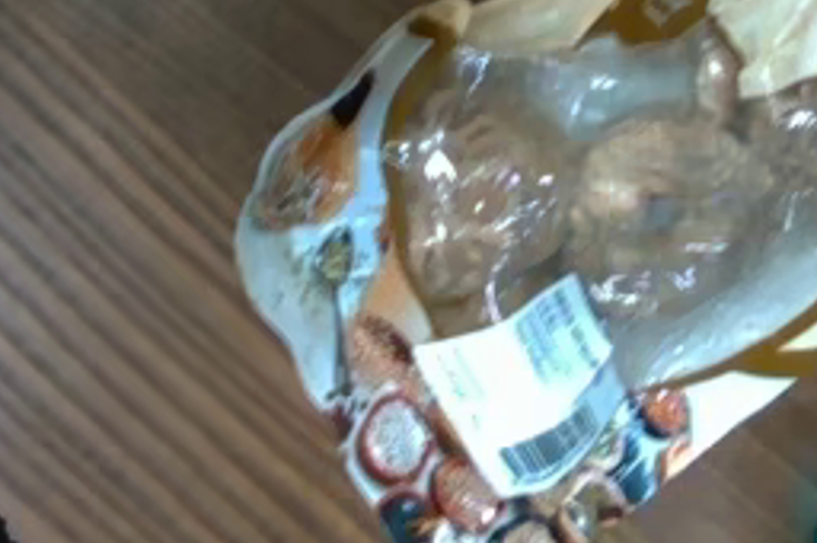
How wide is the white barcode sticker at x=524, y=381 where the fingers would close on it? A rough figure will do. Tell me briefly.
Something like 37 millimetres.
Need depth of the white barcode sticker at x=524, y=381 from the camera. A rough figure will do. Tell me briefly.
Maybe 221 millimetres.
